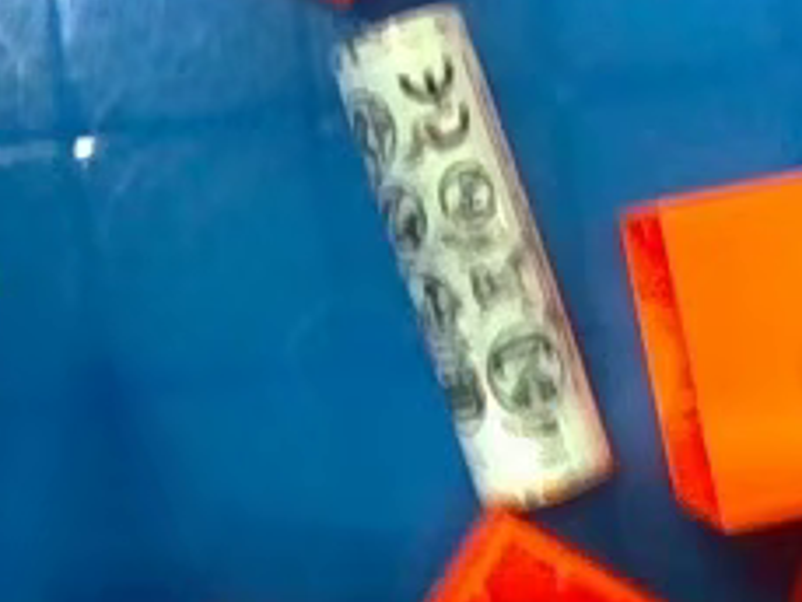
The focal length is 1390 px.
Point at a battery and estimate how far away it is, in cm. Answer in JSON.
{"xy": [471, 257], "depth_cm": 12.9}
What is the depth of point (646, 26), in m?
0.140
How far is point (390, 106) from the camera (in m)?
0.131
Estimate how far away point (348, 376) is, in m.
0.138
